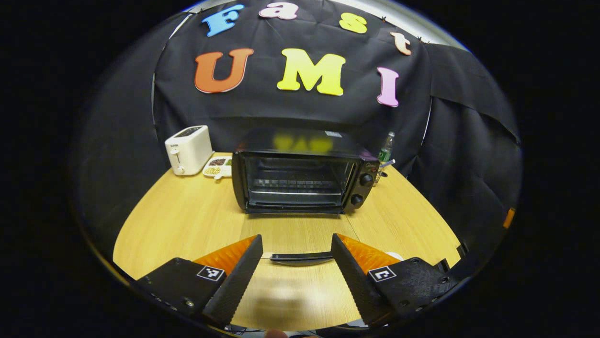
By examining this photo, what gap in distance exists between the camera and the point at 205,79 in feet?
1.67

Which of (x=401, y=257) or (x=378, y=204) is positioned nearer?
(x=401, y=257)

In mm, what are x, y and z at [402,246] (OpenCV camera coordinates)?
(259, 219, 273)

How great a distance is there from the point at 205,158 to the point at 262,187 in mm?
345

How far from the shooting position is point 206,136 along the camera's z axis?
0.54 metres

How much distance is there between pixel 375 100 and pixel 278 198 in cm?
76.8

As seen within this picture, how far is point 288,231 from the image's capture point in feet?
1.05

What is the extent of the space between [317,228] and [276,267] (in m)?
0.14

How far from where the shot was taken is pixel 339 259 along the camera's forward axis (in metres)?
0.11

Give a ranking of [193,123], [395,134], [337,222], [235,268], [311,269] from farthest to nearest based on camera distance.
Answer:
[395,134], [193,123], [337,222], [311,269], [235,268]

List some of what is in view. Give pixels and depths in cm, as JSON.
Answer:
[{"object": "dark handle bar", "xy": [301, 256], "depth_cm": 24.0}, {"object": "table", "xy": [178, 222], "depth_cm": 27.1}]

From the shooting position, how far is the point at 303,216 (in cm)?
36.4

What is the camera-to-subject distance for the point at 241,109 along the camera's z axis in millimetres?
640

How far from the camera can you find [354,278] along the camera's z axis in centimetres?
7.3

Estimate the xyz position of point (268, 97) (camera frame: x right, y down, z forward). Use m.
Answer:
(-0.150, -0.385, 0.643)

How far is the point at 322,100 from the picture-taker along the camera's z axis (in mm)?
686

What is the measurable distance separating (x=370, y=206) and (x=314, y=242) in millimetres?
219

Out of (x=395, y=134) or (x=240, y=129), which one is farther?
(x=395, y=134)
